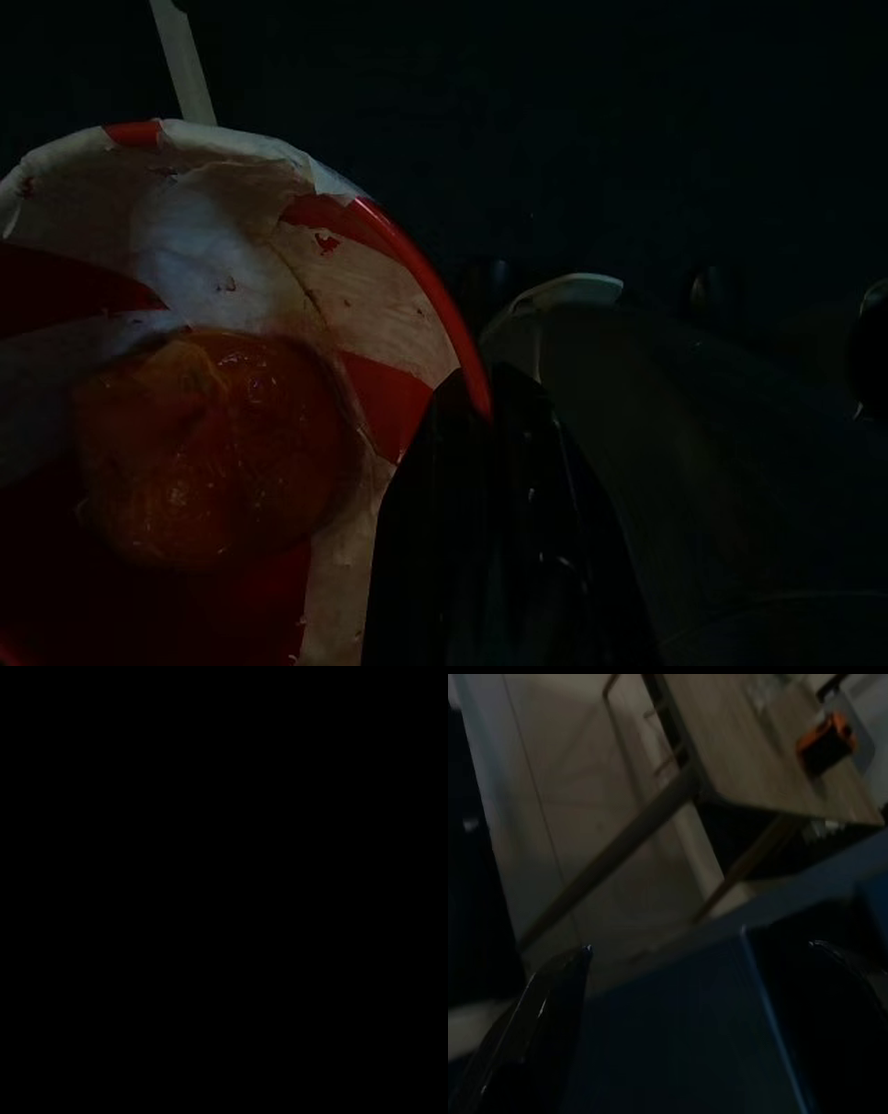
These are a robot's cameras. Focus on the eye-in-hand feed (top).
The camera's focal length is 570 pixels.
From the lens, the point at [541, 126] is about 546 mm away.
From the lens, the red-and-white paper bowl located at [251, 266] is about 135 mm away.
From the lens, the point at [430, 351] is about 121 mm away.
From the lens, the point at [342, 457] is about 148 mm away.
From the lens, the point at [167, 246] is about 131 mm away.
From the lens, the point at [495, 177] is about 549 mm away.
